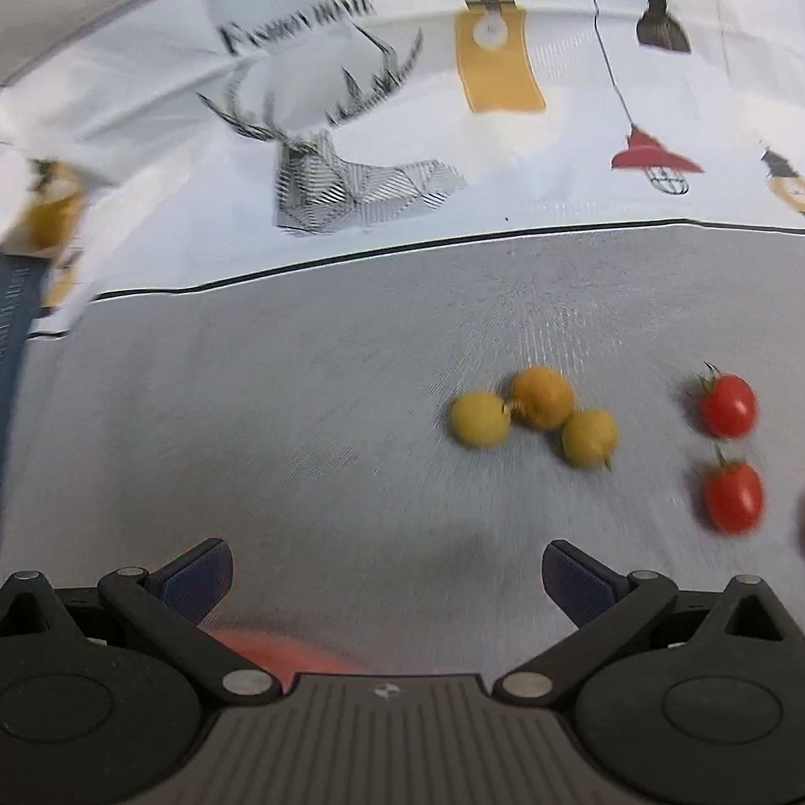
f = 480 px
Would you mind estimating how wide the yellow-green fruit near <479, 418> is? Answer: Around 2.7 centimetres across.
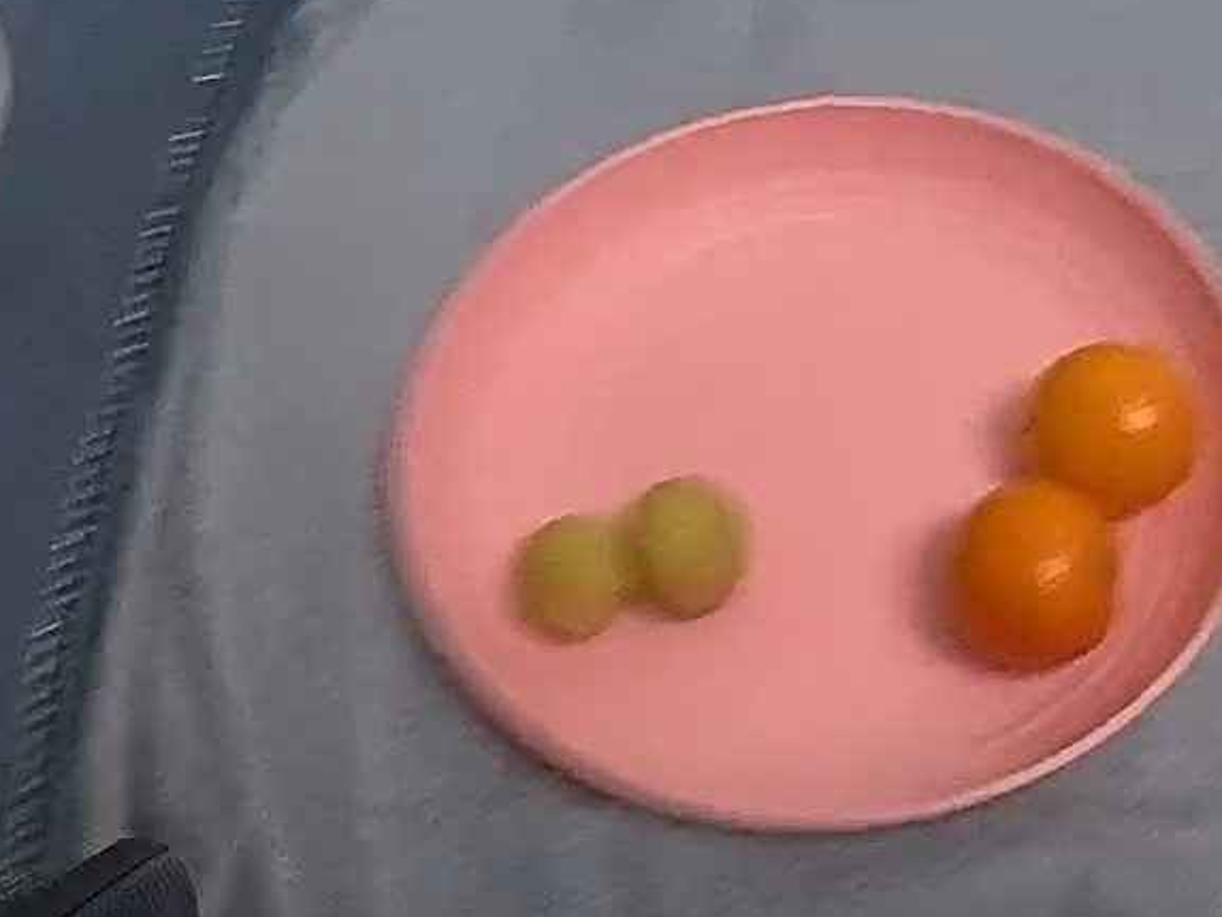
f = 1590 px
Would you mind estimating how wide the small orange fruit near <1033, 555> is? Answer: Around 3.4 centimetres across.
